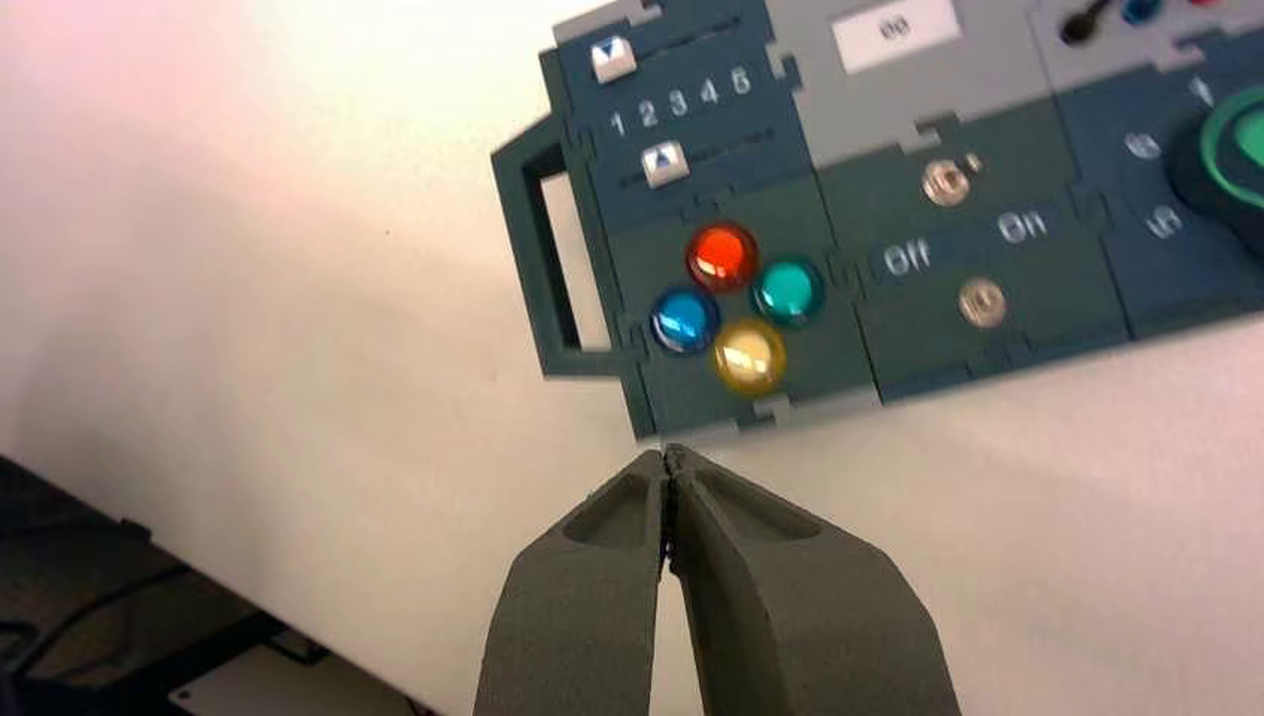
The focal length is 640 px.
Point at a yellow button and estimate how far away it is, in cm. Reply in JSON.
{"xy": [750, 357], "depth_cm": 27.7}
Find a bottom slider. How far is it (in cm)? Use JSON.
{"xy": [664, 163], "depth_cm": 28.1}
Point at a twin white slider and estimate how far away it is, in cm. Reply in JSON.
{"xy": [611, 57], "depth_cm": 28.8}
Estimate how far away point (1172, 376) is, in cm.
32.1
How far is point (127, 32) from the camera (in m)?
0.482
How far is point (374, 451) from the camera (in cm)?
42.4
